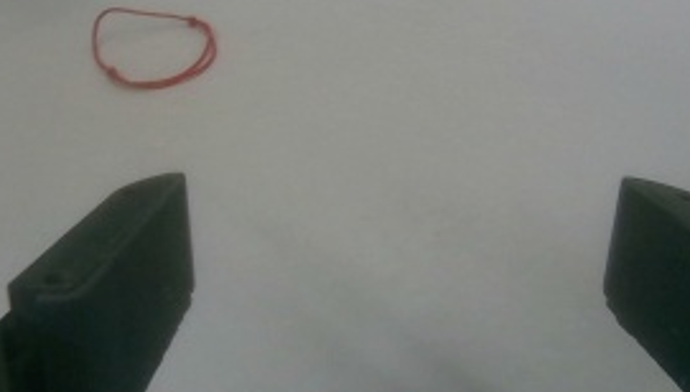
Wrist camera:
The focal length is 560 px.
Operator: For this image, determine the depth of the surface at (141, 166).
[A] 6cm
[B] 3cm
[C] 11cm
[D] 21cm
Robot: D
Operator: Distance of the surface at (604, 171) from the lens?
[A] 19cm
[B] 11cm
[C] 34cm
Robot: A
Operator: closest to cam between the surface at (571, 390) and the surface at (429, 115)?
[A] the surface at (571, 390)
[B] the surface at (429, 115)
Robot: A
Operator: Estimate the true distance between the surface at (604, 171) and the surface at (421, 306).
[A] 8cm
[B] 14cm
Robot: A
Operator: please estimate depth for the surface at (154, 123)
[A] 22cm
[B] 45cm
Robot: A
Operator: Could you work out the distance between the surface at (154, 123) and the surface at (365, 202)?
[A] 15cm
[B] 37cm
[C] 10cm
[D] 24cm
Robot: C
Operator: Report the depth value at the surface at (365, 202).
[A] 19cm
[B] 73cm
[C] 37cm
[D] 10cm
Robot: A
